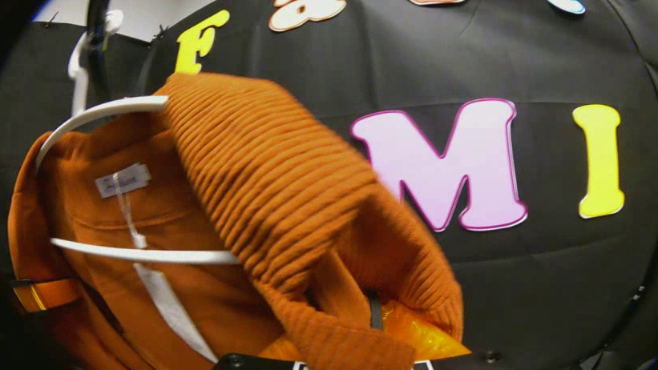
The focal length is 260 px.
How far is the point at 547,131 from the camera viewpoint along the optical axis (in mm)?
365

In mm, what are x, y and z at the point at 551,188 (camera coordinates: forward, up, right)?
(367, -12, 439)

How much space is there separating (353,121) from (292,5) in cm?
48.2

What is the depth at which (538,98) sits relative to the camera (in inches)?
14.49

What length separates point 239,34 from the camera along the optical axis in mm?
627

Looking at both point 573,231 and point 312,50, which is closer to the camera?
point 573,231

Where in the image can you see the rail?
(105, 6)

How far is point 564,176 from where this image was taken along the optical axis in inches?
13.93

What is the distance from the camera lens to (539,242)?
375 mm

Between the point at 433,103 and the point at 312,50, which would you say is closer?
the point at 433,103

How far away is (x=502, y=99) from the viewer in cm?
39.9

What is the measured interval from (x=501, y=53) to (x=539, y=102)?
5.90 inches

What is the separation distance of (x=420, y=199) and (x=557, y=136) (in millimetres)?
337

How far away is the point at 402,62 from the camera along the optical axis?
473mm

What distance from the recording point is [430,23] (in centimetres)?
44.6

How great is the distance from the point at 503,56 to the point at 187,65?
93.9 cm

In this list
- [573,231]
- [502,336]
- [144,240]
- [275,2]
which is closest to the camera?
[144,240]

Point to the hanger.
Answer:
[98,108]

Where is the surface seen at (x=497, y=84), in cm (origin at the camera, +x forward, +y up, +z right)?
(40.3, 23.6, 33.8)

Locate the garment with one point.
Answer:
(277, 189)
